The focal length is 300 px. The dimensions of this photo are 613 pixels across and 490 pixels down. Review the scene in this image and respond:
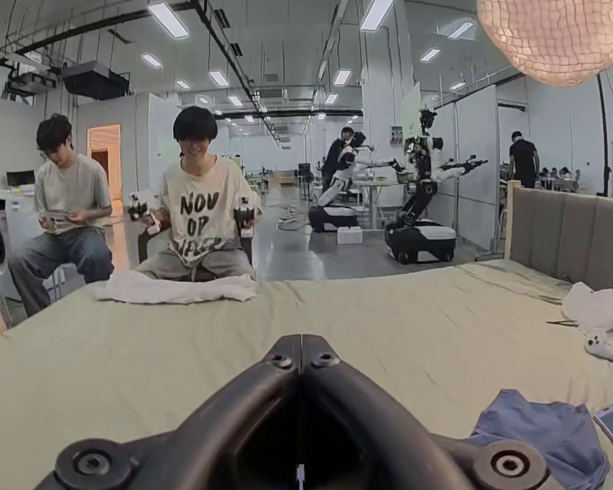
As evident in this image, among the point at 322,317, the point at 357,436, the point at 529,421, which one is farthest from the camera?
the point at 322,317

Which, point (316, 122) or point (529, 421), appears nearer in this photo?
point (529, 421)

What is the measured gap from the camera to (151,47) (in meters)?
5.879

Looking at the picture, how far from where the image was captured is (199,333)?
2.677ft

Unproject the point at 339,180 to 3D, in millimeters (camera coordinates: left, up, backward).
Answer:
(-494, 937, -4357)

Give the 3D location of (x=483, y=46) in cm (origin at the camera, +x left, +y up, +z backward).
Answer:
(-476.0, 507.8, -594.7)

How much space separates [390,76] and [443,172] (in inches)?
162.80

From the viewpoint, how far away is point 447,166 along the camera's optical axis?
2734 mm

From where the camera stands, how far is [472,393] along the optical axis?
1.733 feet

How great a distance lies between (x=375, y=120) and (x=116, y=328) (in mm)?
6074

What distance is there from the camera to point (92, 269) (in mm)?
1308

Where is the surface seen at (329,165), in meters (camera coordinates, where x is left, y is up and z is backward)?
(-0.357, 1.234, -4.584)

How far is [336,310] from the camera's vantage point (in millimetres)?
969

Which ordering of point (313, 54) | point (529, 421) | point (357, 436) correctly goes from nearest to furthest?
point (357, 436)
point (529, 421)
point (313, 54)

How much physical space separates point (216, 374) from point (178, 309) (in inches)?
15.79

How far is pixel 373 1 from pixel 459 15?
4.019 m

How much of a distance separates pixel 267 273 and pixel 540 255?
89.61 inches

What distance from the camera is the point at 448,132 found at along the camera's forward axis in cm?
354.0

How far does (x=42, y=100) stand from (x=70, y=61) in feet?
3.968

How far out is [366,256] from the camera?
10.606ft

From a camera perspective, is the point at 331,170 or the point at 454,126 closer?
the point at 454,126

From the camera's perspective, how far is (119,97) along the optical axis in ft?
19.448

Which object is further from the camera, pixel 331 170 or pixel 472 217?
pixel 331 170
